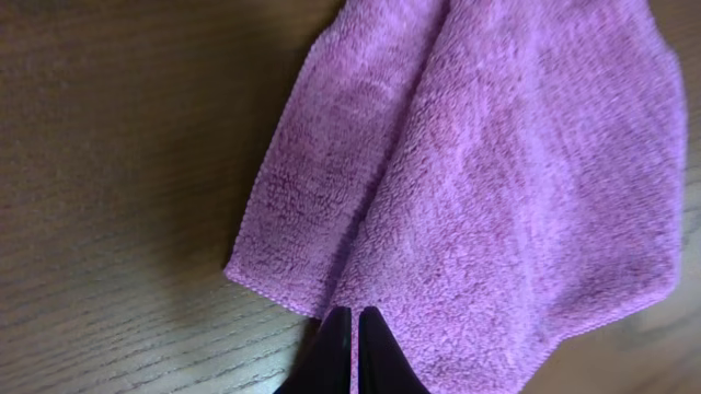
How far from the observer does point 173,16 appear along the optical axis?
0.132 m

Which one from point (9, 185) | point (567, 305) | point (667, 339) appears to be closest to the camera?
point (9, 185)

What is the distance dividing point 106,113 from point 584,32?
0.745 feet

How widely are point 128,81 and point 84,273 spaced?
0.229 ft

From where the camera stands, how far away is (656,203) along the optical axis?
0.179 metres

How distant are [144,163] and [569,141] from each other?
19.6 cm

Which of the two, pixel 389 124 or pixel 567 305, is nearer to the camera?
pixel 389 124

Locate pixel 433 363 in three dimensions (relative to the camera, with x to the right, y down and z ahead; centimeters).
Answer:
(3.5, 7.2, 15.4)

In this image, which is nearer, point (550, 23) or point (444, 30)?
point (444, 30)

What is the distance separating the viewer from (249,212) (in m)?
0.136

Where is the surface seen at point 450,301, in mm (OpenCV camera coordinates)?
(43, 46, 156)

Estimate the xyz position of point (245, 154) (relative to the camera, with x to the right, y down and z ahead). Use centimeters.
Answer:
(-4.2, -1.7, 13.9)

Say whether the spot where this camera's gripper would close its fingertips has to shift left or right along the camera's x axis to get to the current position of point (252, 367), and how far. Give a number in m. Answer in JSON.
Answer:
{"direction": "left", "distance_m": 0.039}

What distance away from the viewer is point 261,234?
138mm

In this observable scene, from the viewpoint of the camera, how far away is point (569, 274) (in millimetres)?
180

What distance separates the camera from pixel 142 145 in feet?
0.423

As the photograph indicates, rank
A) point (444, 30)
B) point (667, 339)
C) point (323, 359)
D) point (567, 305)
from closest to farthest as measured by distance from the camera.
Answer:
1. point (323, 359)
2. point (444, 30)
3. point (567, 305)
4. point (667, 339)

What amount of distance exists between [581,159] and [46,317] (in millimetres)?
240

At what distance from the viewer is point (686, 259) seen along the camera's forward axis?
214mm

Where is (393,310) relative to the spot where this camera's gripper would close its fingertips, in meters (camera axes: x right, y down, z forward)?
(0.018, 0.013, 0.052)

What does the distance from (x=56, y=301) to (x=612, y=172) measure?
0.822 ft

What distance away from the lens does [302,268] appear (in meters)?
0.138

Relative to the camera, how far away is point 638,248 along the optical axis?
0.584 ft

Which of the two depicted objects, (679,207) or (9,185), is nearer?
(9,185)

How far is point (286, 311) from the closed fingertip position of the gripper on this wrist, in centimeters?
5.6

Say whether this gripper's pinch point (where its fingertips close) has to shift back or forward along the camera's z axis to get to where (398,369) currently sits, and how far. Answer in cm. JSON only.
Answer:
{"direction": "back", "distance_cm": 3.4}

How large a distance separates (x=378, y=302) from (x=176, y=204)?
87mm
